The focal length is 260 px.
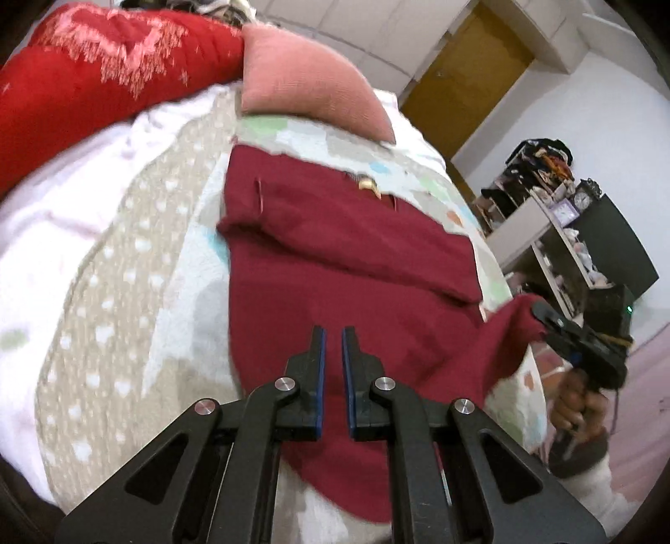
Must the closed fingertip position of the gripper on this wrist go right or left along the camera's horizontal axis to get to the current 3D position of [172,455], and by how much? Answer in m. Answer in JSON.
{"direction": "left", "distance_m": 0.042}

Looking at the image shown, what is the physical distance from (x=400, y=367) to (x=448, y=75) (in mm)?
3055

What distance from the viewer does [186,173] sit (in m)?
0.270

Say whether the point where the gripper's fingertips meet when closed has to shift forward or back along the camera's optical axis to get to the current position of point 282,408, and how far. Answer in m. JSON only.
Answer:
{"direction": "back", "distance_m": 0.063}

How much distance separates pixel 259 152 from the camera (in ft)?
0.963

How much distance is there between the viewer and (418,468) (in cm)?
4.3

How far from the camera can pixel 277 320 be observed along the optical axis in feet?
0.687

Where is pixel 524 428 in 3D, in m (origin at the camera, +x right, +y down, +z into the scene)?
(0.319, 0.257, 0.277)

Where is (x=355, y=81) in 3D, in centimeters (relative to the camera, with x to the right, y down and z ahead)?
(5.5, -44.8, 47.8)

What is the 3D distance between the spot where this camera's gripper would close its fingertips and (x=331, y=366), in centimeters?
8.8

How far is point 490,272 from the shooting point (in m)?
0.489

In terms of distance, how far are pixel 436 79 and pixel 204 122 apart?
2.808m

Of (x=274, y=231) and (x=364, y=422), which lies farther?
(x=274, y=231)

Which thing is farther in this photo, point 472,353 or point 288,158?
point 288,158

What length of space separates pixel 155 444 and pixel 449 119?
3337 mm

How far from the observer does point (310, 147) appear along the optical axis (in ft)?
1.447

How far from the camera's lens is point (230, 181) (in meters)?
0.255

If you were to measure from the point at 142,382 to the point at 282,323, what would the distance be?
0.126 metres

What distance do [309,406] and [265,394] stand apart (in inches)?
0.54

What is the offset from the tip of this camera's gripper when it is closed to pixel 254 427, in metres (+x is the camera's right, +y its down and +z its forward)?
(-0.019, 0.005, -0.075)

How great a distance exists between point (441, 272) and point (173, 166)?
1.288 feet

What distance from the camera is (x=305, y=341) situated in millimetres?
209

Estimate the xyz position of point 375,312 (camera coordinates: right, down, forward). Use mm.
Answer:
(45, 40, 264)

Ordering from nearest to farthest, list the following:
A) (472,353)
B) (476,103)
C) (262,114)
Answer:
1. (472,353)
2. (262,114)
3. (476,103)

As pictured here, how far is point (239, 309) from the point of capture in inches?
7.90

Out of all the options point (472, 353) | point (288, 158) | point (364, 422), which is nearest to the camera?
point (364, 422)

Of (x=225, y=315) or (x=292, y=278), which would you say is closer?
(x=225, y=315)
